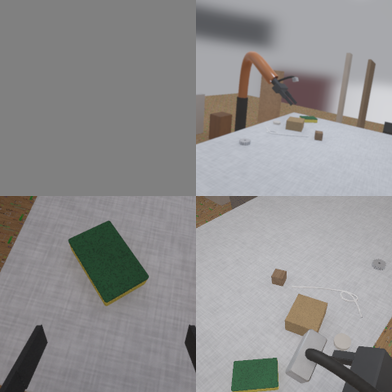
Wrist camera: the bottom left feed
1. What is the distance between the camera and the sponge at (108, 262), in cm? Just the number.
21.8
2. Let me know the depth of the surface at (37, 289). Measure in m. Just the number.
0.239
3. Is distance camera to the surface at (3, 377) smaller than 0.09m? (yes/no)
no
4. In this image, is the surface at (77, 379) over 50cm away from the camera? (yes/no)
no
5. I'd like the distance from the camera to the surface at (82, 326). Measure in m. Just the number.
0.223
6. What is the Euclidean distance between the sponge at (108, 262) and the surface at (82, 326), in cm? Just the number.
8.4
